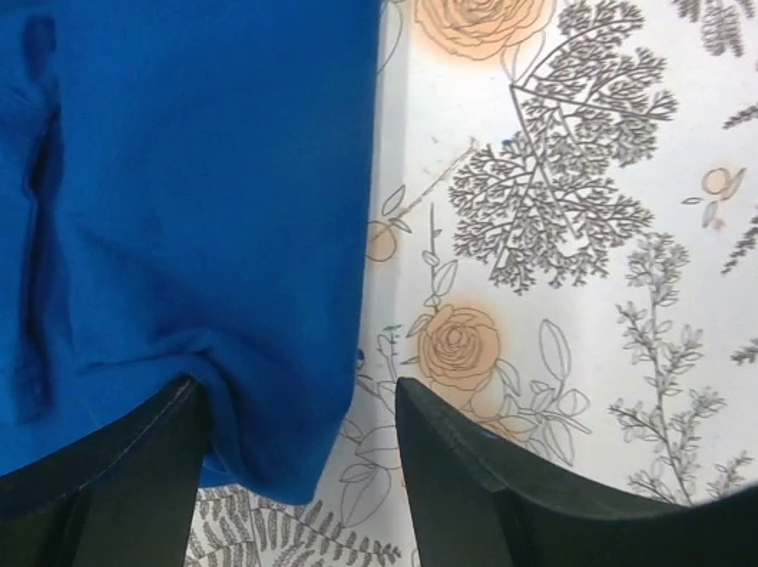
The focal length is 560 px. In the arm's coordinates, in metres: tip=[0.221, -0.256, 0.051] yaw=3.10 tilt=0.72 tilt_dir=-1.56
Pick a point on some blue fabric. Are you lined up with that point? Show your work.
Blue fabric: pixel (113, 165)
Where the gripper would land if it went straight down: (304, 369)
Offset right in the picture ≈ -0.054 m
Offset up in the picture ≈ 0.060 m
Picture right, in the arm's axes = (cos(yaw), sin(yaw)) = (cos(3.10), sin(3.10)) = (-0.999, 0.042)
Picture up, in the arm's axes = (-sin(yaw), cos(yaw)) = (-0.042, -0.999)
Move = offset right × picture right + offset up × picture up = -0.054 × (-0.999, 0.042) + 0.060 × (-0.042, -0.999) = (0.051, -0.062) m
Target = tip + move = (0.221, -0.256) + (0.051, -0.062) = (0.272, -0.318) m
Distance to move = √(0.051² + (-0.062)²) = 0.080 m
Lined up (within 0.02 m)? 0.080 ≥ 0.02, so no
